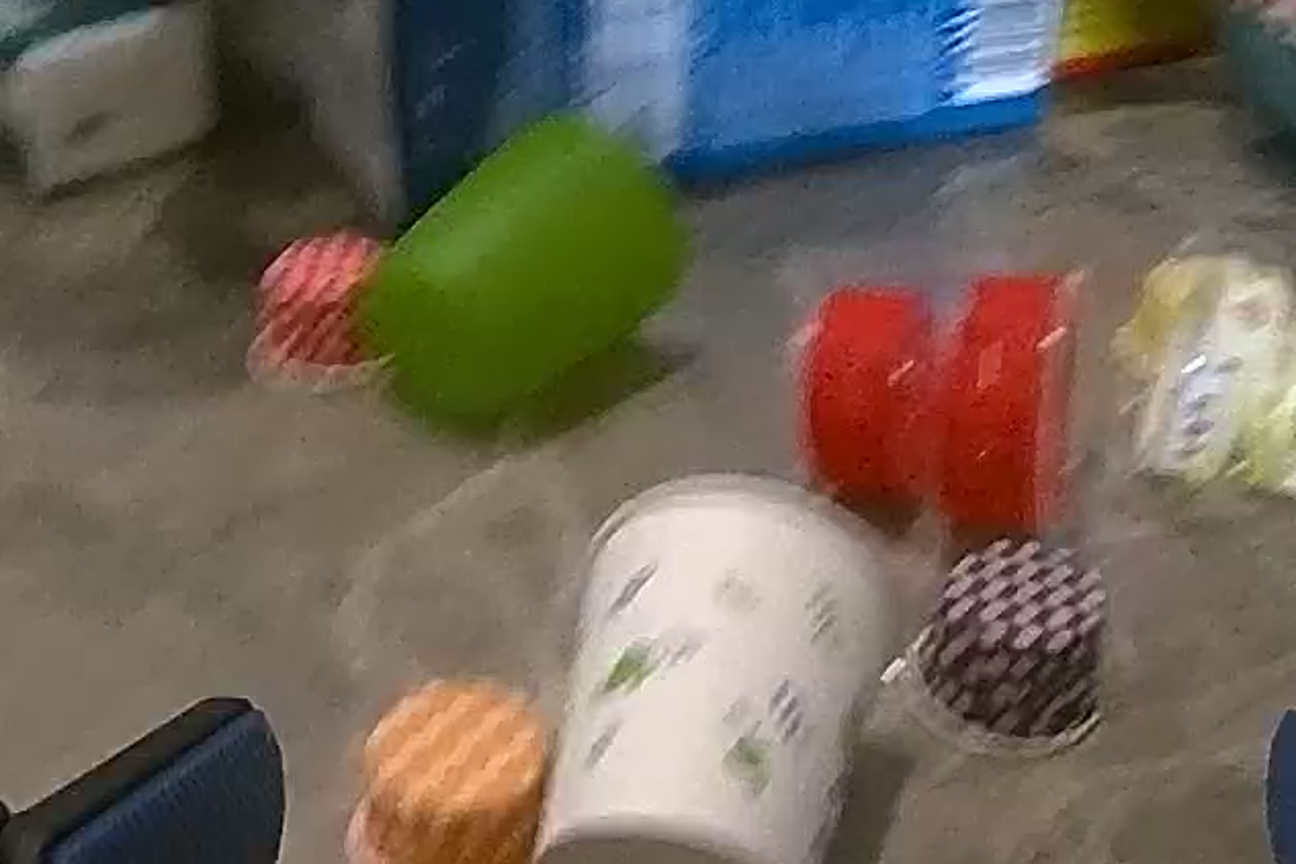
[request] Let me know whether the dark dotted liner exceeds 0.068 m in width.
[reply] No
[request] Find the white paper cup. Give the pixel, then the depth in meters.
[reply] (713,723), 0.27 m
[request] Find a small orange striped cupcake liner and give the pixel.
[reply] (453,787)
